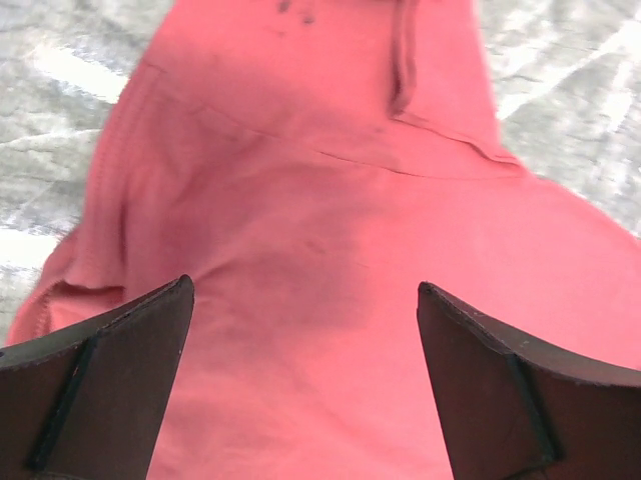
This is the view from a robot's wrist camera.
Guess how far the spot at (254, 391) is from the lens. Round it. Use a full sentence.
From the look of it, the spot at (254, 391) is 9 inches from the camera.
Which would the camera see as farther away: the spot at (578, 63) or the spot at (241, 163)? Use a full sentence.
When the spot at (578, 63) and the spot at (241, 163) are compared by camera distance, the farther is the spot at (578, 63).
What is the depth value of the spot at (440, 256)? Round it. Use a full sentence.
Relative to the camera, the spot at (440, 256) sits at a depth of 10 inches.
Say which is nearer to the lens: the spot at (195, 164) or the spot at (307, 349). Use a full sentence.
In this photo, of the spot at (195, 164) and the spot at (307, 349), the one closer to the camera is the spot at (195, 164).
Please tell me the depth of the spot at (428, 163) as seen from the camera. Round it. Use a full sentence.
The estimated depth of the spot at (428, 163) from the camera is 9 inches.
The spot at (307, 349) to the spot at (440, 256), how far? Round it. Use a full sentence.
The straight-line distance between the spot at (307, 349) and the spot at (440, 256) is 4 inches.
